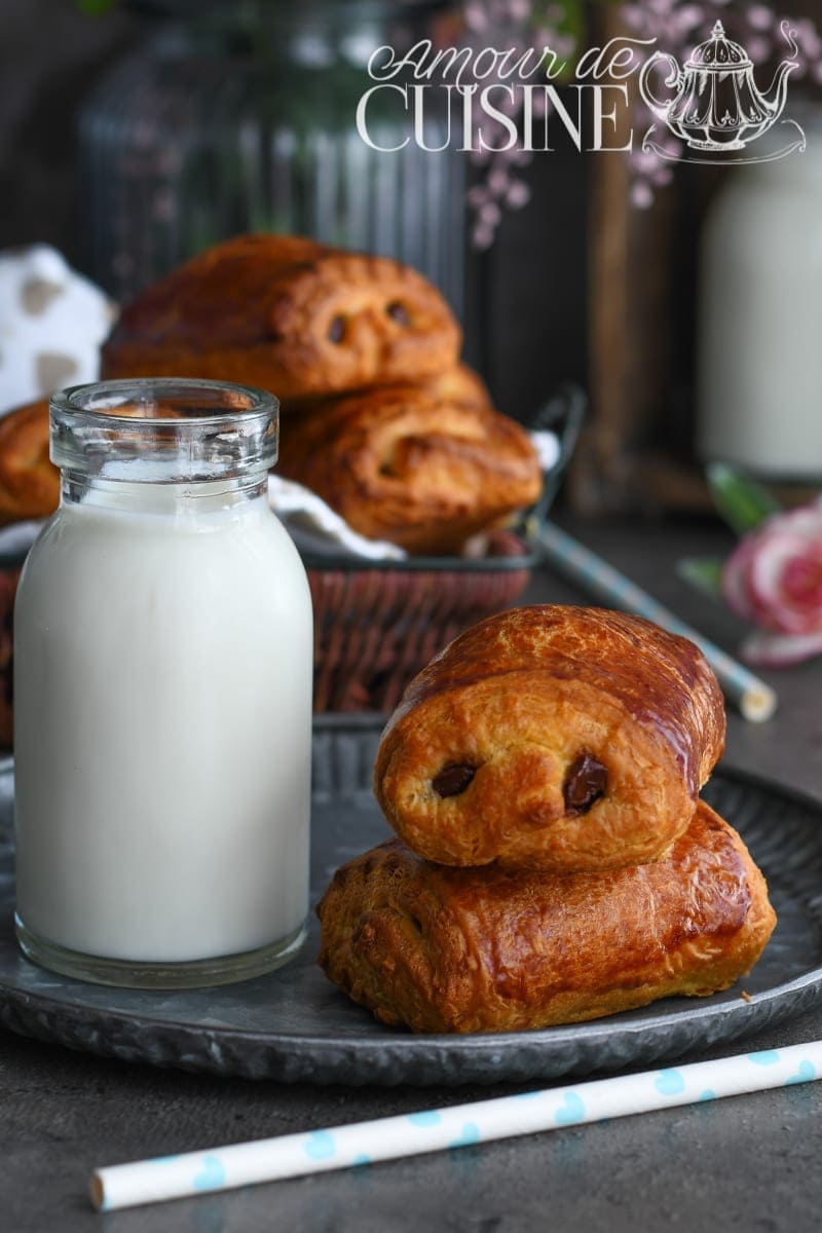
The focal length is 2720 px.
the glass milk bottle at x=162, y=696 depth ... 18.3 inches.
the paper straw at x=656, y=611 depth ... 28.9 inches.
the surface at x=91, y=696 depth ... 18.4 inches.
